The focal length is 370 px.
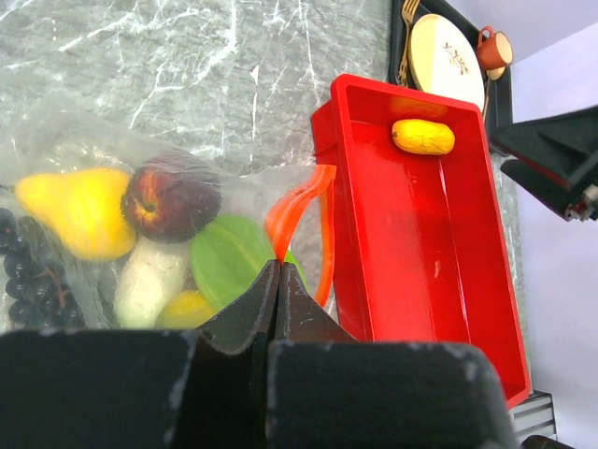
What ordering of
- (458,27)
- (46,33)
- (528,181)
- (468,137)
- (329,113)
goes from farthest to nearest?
(458,27) → (468,137) → (329,113) → (528,181) → (46,33)

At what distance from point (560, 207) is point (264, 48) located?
367mm

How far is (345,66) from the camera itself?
0.521m

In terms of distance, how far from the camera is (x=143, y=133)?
35.2 centimetres

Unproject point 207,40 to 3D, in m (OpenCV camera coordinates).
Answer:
(-0.100, -0.208, 0.406)

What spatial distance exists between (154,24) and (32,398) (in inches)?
16.90

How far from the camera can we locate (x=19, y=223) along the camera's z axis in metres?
0.258

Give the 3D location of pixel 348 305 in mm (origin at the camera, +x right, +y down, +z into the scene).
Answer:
(59, 90, 420)

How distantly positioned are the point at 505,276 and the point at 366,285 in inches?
10.96

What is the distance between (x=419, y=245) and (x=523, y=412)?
15.11 inches

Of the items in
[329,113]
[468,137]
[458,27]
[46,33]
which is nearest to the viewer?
[46,33]

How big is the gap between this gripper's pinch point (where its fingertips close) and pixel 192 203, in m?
0.150

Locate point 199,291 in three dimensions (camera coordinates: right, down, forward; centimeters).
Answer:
(-7.1, 4.6, 26.4)

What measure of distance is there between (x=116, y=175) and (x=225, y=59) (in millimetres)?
220

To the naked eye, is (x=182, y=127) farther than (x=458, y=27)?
No

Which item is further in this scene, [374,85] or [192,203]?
[374,85]

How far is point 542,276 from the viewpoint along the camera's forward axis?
72.8 cm

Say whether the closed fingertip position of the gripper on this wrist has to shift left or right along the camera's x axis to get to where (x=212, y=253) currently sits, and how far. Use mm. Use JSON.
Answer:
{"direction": "left", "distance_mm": 56}

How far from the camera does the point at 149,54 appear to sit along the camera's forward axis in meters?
0.367

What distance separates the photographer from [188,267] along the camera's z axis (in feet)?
0.883

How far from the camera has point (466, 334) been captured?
1.903 feet

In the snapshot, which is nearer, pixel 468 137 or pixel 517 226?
pixel 468 137

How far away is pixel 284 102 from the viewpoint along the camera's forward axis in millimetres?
452

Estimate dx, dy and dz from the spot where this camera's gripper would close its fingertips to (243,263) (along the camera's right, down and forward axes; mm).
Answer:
(-32, 8, 109)

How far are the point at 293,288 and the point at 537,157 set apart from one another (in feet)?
0.861

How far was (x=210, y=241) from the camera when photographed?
26.8cm

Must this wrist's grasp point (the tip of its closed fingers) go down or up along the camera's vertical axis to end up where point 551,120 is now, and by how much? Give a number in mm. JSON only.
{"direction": "up", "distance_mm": 100}
